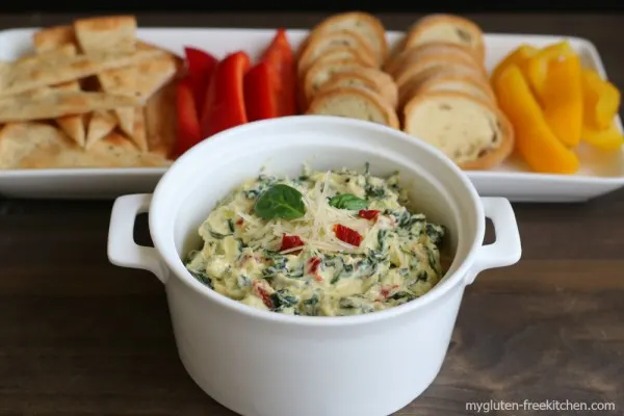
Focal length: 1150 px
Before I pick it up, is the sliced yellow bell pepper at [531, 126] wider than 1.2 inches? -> No
